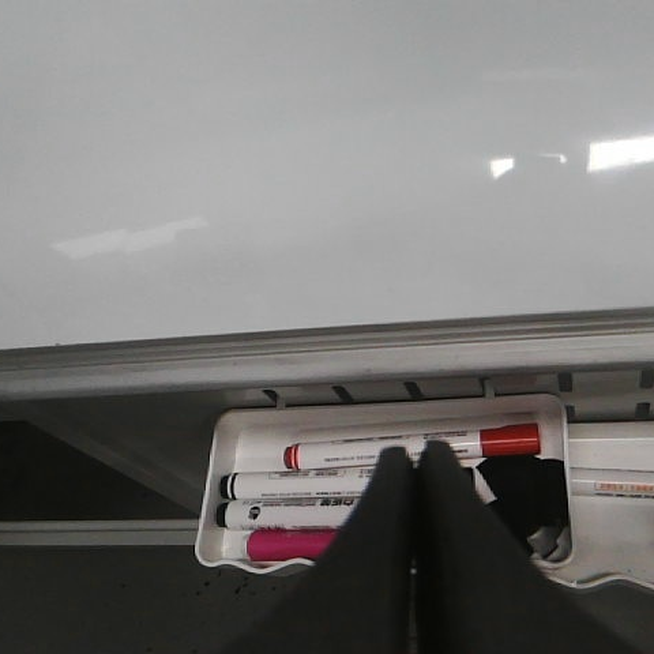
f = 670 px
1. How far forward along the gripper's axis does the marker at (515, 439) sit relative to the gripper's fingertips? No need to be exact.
about 21 cm
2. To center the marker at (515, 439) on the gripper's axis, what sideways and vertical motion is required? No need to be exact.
right by 5 cm, then down by 12 cm
